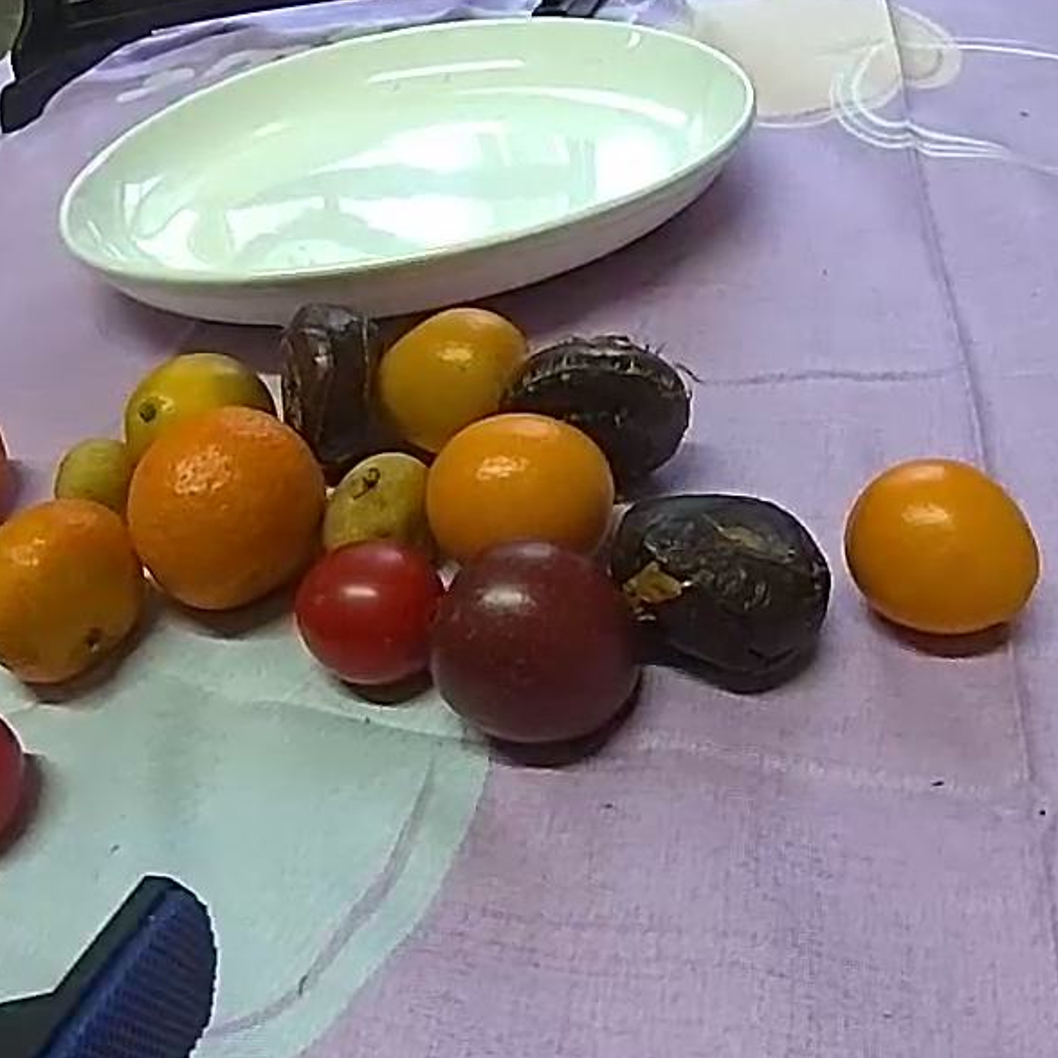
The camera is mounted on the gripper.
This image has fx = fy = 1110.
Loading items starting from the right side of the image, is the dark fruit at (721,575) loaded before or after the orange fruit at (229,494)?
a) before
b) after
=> a) before
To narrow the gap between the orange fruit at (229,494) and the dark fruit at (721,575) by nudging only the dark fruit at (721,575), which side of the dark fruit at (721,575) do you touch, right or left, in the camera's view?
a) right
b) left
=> a) right
